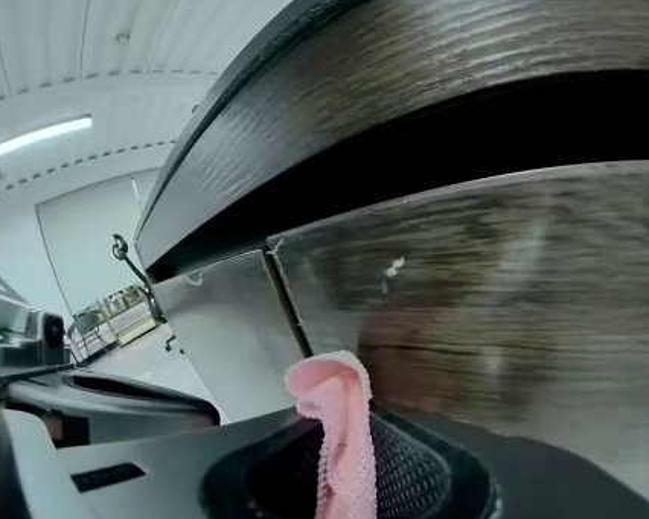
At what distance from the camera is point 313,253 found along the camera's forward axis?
11.4cm

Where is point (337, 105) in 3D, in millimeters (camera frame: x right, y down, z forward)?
(4, -55, 76)

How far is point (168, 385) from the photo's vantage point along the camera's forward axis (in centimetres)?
130.1

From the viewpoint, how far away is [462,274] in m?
0.073

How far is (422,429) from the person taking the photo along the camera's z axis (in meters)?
0.058

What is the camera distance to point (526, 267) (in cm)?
5.8

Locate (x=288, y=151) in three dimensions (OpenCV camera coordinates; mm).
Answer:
(-16, -46, 96)

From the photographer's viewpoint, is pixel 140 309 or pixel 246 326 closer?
pixel 246 326

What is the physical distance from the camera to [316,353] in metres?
0.142

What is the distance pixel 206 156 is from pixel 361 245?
11.4cm

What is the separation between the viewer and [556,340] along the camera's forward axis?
0.179ft

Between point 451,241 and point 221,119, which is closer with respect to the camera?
point 451,241

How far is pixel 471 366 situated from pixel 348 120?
0.352 feet

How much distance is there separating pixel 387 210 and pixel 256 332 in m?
0.144

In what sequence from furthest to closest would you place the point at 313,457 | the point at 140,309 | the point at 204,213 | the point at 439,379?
the point at 140,309, the point at 204,213, the point at 439,379, the point at 313,457

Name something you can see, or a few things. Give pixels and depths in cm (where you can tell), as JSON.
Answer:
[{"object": "pink cloth", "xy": [334, 463], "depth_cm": 7.3}, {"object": "cabinet doors", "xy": [581, 309]}]

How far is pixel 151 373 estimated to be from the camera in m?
1.545

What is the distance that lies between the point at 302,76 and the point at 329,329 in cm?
12.0
